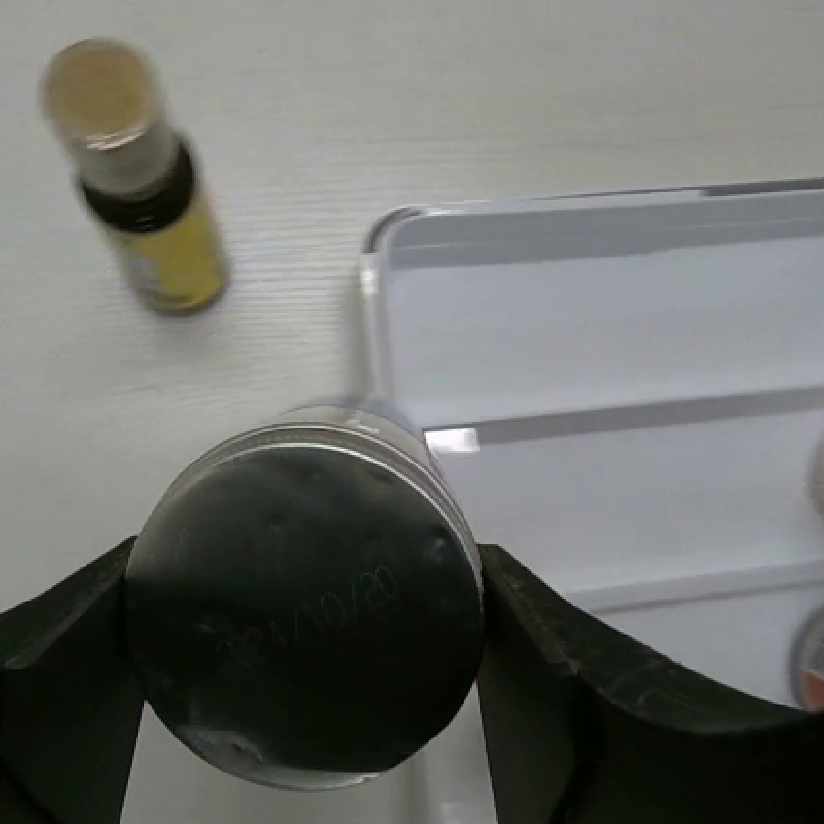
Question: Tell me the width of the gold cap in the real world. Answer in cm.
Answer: Approximately 2.6 centimetres

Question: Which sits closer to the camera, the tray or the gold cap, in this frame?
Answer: The gold cap

